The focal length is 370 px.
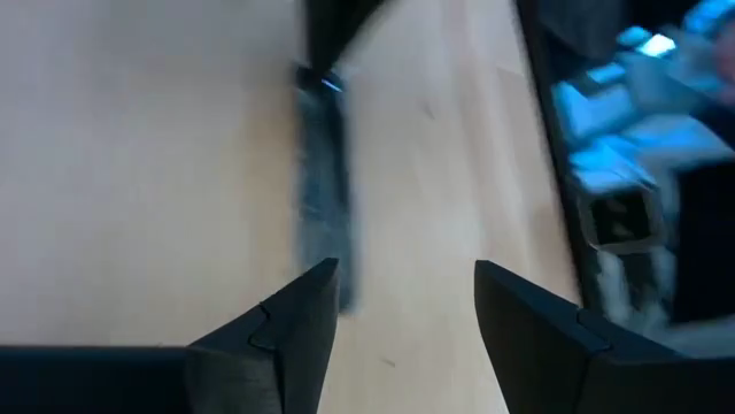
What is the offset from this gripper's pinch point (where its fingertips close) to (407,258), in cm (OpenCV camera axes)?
(0.9, 0.6, 8.8)

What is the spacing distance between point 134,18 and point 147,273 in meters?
0.106

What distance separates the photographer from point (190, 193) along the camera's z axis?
0.148m

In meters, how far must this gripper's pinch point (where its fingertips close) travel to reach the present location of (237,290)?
0.076

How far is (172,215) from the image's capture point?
0.143 m

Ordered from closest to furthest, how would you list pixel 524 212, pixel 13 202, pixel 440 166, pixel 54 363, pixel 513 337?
1. pixel 54 363
2. pixel 513 337
3. pixel 13 202
4. pixel 440 166
5. pixel 524 212

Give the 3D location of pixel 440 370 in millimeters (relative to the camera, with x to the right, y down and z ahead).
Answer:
(36, 83, 192)

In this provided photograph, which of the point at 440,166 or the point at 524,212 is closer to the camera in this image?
the point at 440,166

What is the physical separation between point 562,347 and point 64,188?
6.14 inches

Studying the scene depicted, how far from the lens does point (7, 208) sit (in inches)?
4.65

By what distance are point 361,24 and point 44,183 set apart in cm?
13.8

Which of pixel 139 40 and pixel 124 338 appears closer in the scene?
pixel 124 338

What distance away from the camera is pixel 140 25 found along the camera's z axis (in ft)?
0.505

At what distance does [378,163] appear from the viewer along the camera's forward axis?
0.203 metres

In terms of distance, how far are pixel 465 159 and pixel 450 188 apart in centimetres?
2.8

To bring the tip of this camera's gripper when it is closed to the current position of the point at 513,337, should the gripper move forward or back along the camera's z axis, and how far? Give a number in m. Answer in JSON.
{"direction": "back", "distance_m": 0.028}

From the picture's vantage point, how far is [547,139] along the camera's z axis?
11.92 inches

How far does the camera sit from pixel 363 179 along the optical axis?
195mm

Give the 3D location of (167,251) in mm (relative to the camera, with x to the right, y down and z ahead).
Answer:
(-77, 15, 139)

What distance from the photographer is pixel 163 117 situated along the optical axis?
15.0cm

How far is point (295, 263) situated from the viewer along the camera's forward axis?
16.4 centimetres

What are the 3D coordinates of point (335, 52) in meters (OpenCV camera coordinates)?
(-0.017, -0.077, 0.179)

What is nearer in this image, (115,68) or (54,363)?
(54,363)

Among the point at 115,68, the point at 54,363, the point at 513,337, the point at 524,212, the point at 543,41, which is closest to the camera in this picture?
the point at 54,363

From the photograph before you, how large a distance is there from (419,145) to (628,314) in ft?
0.713

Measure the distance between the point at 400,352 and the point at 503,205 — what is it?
126 mm

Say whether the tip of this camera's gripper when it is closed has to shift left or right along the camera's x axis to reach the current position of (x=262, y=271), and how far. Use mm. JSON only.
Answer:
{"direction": "left", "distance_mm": 56}
